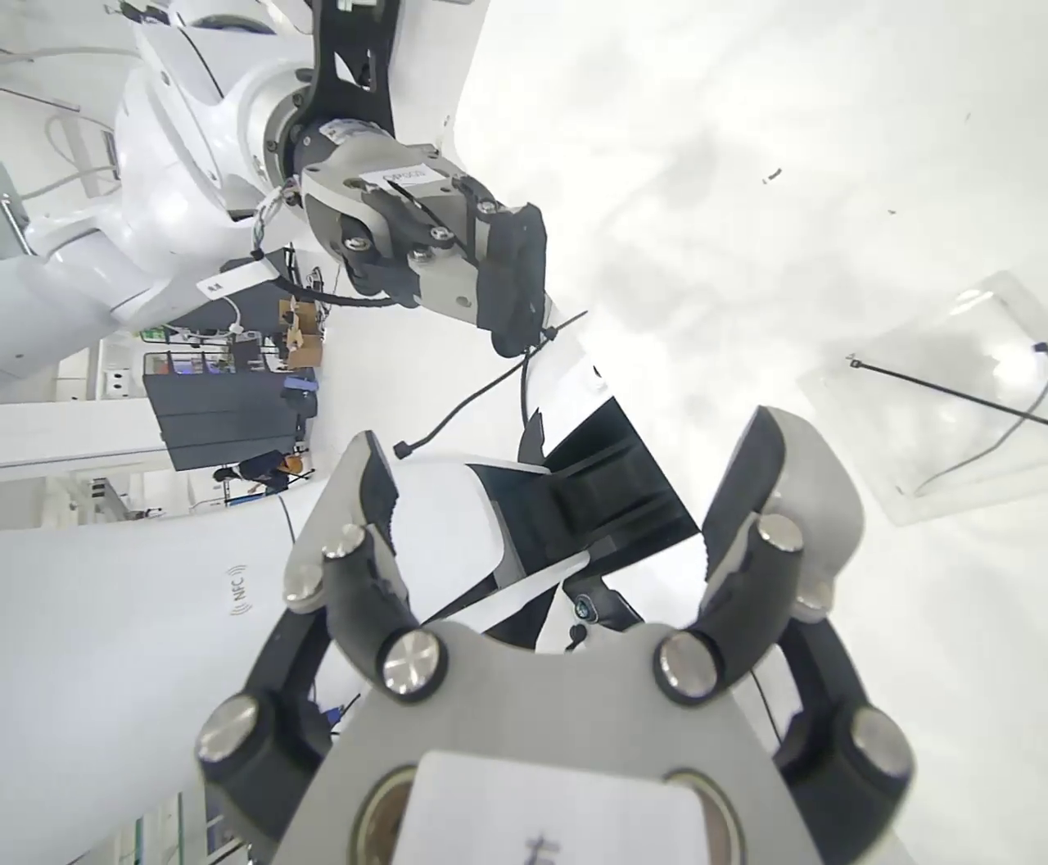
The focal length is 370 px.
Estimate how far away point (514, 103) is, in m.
0.444
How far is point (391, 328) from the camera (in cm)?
264.2
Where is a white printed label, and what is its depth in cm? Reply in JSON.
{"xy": [471, 809], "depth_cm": 4.5}
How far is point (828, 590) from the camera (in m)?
0.067
